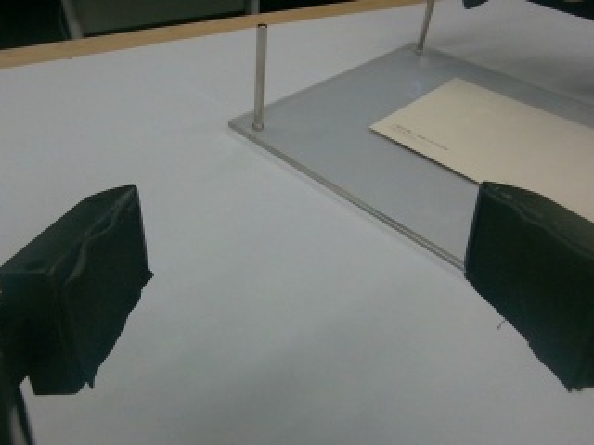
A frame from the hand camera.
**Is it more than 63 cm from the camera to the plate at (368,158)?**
no

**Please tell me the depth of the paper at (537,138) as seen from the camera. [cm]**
29.2 cm

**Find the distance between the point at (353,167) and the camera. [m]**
0.247 m

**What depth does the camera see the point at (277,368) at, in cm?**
14.9 cm

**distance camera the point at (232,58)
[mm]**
358 mm

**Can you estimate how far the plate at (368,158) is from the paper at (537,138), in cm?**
13.2 cm

